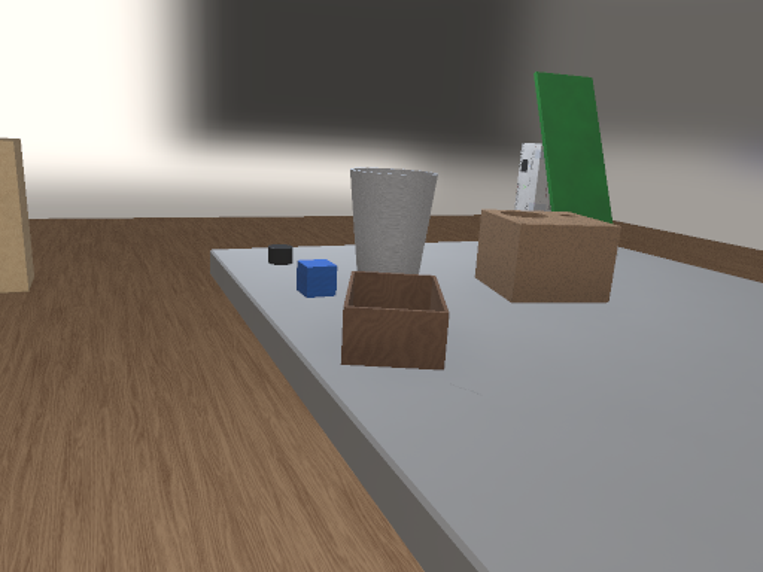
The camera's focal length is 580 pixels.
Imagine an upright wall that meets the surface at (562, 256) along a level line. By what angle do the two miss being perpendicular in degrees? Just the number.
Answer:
90
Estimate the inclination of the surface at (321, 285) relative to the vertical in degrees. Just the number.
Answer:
0
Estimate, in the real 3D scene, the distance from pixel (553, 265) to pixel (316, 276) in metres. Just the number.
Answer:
0.203
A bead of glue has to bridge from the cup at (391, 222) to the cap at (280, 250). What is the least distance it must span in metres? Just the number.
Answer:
0.086
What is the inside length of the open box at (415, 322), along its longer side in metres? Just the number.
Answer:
0.087
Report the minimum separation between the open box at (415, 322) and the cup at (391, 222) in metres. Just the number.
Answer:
0.072
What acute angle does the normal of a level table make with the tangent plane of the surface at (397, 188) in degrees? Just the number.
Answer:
7
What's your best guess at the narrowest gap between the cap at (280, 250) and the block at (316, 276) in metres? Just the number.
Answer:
0.092
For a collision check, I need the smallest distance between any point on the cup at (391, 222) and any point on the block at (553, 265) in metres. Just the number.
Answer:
0.062
